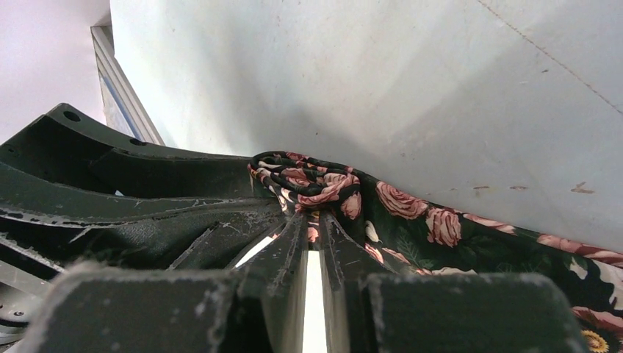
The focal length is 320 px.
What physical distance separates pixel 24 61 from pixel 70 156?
38.3 centimetres

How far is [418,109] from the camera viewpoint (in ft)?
0.373

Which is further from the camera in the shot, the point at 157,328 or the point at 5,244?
the point at 5,244

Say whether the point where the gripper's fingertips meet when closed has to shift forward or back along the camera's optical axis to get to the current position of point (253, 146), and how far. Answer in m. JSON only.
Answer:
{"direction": "forward", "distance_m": 0.060}

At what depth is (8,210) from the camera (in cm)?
10.8

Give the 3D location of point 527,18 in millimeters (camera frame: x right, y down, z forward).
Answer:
(56, -42, 82)

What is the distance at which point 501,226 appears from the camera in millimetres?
103

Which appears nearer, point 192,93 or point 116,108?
point 192,93

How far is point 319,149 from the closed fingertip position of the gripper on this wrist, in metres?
0.034

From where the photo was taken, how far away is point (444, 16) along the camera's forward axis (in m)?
0.096

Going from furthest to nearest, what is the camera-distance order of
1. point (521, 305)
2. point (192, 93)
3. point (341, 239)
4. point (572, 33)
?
point (192, 93) → point (341, 239) → point (572, 33) → point (521, 305)

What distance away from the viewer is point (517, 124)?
9.2cm

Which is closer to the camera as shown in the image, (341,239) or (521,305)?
(521,305)

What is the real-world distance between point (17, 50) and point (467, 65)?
53.1 centimetres

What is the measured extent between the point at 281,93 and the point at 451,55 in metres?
0.093

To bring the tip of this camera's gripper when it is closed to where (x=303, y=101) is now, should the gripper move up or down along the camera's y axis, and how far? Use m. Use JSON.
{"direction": "up", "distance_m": 0.056}

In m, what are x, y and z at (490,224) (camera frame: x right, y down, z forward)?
(0.059, 0.016, 0.105)

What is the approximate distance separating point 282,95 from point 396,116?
2.77 inches

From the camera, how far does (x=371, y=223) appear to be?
0.140 meters

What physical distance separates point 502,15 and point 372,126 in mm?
58

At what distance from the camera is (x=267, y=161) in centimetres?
16.9

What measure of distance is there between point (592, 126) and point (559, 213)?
0.088ft

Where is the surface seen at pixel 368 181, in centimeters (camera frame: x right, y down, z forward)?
(2.4, 0.2, 13.9)

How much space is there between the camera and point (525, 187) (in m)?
0.097

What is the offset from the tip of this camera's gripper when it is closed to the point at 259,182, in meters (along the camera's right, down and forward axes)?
(-0.028, -0.015, 0.016)

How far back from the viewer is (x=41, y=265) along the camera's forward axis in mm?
128

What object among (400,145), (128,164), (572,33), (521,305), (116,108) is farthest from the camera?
(116,108)
